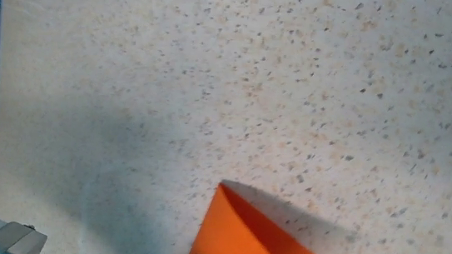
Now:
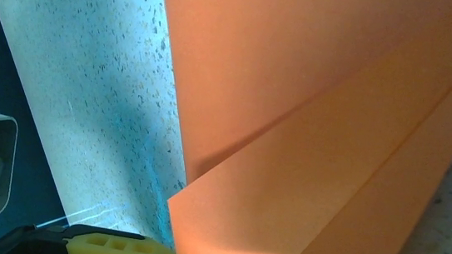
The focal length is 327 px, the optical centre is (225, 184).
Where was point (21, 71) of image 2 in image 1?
[4, 94]
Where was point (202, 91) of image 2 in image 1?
[219, 239]
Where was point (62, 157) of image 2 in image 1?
[26, 186]
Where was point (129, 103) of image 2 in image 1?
[149, 203]
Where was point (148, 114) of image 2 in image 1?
[165, 218]
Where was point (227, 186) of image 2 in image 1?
out of view
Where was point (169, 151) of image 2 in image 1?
[173, 244]
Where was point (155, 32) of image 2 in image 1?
[191, 187]
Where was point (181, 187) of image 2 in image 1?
out of view
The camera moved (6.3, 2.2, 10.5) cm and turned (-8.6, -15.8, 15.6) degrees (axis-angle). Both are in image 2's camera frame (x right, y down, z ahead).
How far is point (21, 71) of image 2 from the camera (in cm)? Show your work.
Match in image 1: (4, 94)
Lens distortion: small
With the camera's turn undone = (4, 94) rotated by (8.6, 15.8, -15.6) degrees = (91, 102)
Shift in x = 91 - 21 = 70 px
Pixels from centre = 91 - 225 = -134 px
Depth = (focal length * move right - pixels from centre * move ahead) / shift = (327 * 6.3 - (-134) * 10.5) / 70 = (2060.1 - (-1407)) / 70 = 3467.1 / 70 = 49.5 cm
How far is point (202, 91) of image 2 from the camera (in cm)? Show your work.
Match in image 1: (219, 239)
Lens distortion: small
With the camera's turn undone = (219, 239) rotated by (8.6, 15.8, -15.6) degrees = (318, 178)
Shift in x = 318 - 202 = 116 px
Pixels from centre = 318 - 225 = 93 px
Depth = (focal length * move right - pixels from centre * move ahead) / shift = (327 * 6.3 - 93 * 10.5) / 116 = (2060.1 - 976.5) / 116 = 1083.6 / 116 = 9.3 cm
